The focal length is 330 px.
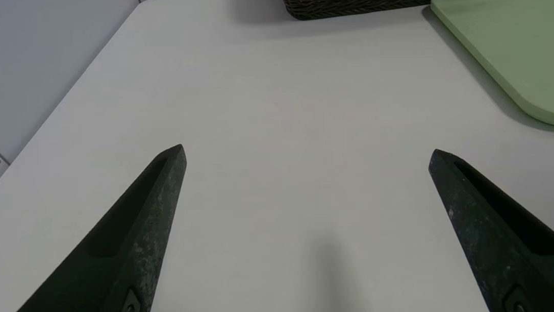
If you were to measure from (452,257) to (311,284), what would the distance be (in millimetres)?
80

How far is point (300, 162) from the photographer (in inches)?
9.72

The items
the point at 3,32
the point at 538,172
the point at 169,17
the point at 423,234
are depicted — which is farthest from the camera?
the point at 169,17

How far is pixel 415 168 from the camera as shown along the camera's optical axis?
230 millimetres

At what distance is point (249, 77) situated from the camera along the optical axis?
0.34m

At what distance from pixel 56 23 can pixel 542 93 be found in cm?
48.6

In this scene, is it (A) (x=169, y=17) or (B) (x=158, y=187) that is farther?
(A) (x=169, y=17)

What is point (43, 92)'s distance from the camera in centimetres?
33.9

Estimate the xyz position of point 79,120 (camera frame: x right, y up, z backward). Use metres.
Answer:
(-0.194, 0.035, -0.324)

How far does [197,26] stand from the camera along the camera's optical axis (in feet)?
1.51

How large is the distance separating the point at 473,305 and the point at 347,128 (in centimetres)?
15.3

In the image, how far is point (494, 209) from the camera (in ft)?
0.30

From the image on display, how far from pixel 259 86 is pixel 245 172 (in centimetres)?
12.0

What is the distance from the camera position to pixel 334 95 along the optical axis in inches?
12.04

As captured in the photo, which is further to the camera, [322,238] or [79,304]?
[322,238]

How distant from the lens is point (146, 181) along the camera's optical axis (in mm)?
99

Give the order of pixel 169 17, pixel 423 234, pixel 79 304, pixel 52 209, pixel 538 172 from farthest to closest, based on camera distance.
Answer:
pixel 169 17 > pixel 52 209 > pixel 538 172 > pixel 423 234 > pixel 79 304

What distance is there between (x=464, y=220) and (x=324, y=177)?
0.14 m

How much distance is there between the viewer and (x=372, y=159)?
240 mm

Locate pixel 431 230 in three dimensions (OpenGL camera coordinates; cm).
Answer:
(9.2, -4.4, -19.2)

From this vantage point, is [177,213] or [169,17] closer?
[177,213]

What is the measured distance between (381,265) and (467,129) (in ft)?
0.46

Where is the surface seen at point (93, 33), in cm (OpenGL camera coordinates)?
(-24.2, 16.1, -43.8)
